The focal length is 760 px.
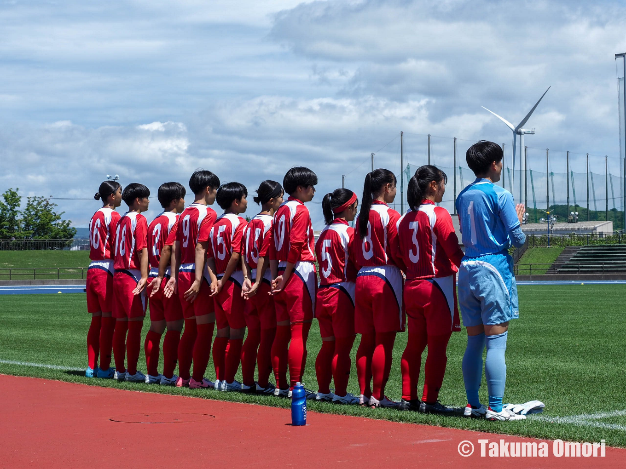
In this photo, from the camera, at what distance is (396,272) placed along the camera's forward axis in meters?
6.54

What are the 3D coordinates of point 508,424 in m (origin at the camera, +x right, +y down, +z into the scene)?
(1.39, 1.35, 5.38)

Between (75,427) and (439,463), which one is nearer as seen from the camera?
(439,463)

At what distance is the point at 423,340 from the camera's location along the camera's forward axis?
6.33 m

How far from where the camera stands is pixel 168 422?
5824 mm

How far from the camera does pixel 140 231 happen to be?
27.4 feet

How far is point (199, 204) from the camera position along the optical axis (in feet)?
26.0

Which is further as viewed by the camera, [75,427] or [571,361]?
[571,361]

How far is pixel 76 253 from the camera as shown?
60.8 m

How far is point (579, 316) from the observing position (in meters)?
17.6

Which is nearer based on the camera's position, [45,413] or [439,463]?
[439,463]

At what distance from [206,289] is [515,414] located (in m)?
3.40

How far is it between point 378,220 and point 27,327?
12.0 m

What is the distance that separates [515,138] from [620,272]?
10465 mm

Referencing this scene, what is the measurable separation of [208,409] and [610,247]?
52925mm

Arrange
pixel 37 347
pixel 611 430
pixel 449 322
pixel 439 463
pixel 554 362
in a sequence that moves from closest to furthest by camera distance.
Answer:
pixel 439 463
pixel 611 430
pixel 449 322
pixel 554 362
pixel 37 347

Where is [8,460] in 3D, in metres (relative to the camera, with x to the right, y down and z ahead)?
(-1.88, 1.39, 4.66)

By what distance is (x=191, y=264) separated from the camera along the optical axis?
782cm

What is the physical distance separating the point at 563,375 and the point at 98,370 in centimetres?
531

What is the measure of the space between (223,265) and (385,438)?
3.06 m

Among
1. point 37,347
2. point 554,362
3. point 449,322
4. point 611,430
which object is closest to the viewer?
point 611,430

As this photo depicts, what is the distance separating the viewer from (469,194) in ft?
19.3

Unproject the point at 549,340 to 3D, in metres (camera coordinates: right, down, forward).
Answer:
(3.92, 1.75, 12.58)
